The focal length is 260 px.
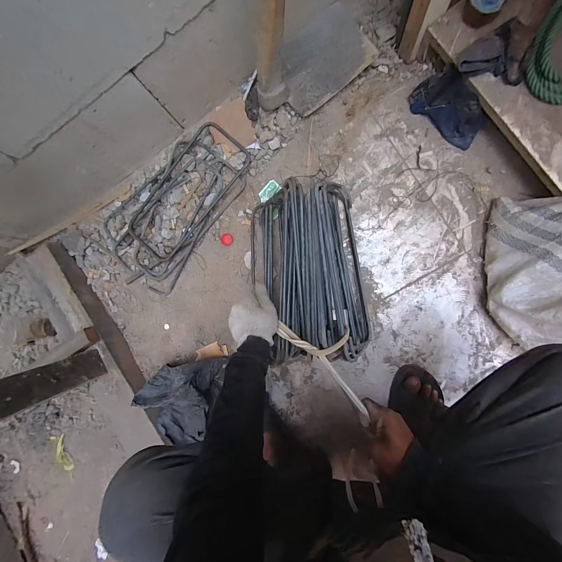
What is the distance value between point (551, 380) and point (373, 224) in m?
0.408

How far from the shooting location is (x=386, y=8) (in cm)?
61.3

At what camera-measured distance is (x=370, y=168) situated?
24.26 inches

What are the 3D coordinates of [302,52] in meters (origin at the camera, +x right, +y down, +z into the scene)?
(0.049, -0.533, 0.613)

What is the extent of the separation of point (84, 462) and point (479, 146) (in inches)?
51.30

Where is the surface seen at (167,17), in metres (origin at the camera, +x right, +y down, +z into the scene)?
(-0.197, -0.457, 0.456)

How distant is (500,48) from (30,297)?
1241mm

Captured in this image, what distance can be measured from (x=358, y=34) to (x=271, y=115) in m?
0.252

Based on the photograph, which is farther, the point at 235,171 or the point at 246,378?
the point at 235,171

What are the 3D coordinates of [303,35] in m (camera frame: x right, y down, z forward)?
(0.052, -0.567, 0.607)

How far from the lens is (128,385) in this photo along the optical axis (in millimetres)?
661

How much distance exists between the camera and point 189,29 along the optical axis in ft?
1.609

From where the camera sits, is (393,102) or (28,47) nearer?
(28,47)

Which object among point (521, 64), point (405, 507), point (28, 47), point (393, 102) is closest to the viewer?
point (405, 507)

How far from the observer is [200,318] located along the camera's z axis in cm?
69.4

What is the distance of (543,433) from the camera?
0.305 metres

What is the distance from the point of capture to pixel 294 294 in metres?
0.534

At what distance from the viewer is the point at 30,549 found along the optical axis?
78.0 cm

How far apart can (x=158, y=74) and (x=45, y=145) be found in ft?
0.903

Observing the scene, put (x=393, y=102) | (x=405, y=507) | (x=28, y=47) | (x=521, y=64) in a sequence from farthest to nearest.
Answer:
(x=393, y=102) > (x=521, y=64) > (x=28, y=47) > (x=405, y=507)

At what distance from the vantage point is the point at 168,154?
2.292ft

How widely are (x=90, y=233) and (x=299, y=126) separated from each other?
62.7 cm

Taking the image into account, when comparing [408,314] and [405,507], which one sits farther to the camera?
[408,314]
